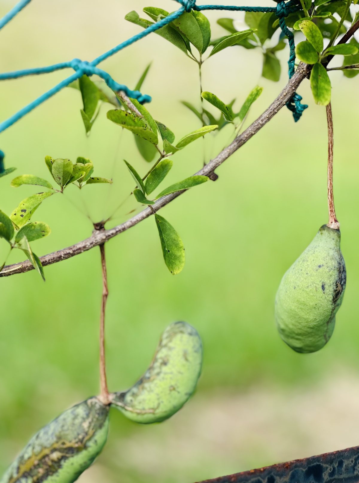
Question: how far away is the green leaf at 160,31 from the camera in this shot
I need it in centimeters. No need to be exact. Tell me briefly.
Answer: The camera sees the green leaf at 160,31 at a depth of 40 cm.

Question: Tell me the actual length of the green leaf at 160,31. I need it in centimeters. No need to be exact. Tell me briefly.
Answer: Taking its longest dimension, the green leaf at 160,31 measures about 4 cm.

